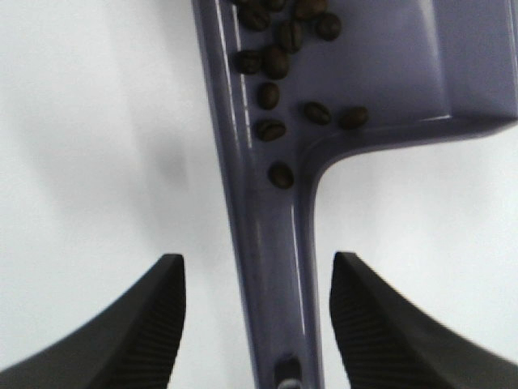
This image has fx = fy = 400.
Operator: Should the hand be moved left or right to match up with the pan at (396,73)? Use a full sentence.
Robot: Compared with the jaws, the pan at (396,73) is off to the right.
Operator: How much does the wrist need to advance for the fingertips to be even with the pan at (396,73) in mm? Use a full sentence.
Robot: Along the tool axis, the pan at (396,73) sits beyond the tool tip by 49 mm.
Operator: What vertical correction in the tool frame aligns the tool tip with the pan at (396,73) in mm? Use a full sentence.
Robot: In the eye-in-hand camera, the up/down gap between the gripper's aim and the pan at (396,73) is 56 mm up.
